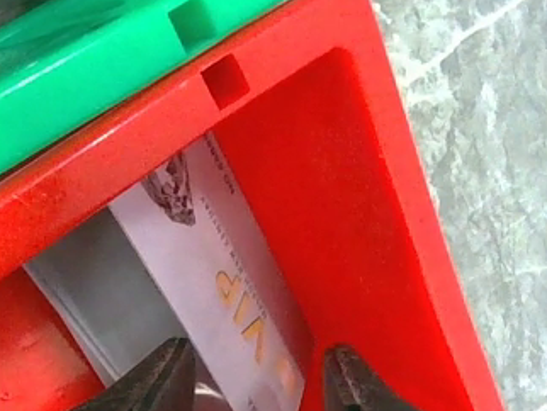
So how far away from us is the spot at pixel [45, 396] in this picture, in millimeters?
I'd say 173mm.
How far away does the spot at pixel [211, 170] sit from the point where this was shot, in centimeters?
It's 17.0cm away.
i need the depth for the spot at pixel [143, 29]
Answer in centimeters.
The depth is 10.2cm.
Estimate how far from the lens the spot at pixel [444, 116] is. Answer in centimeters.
It's about 25.8cm away.
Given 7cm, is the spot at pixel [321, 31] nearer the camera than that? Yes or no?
No.
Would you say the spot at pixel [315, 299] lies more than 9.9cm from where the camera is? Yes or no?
Yes.
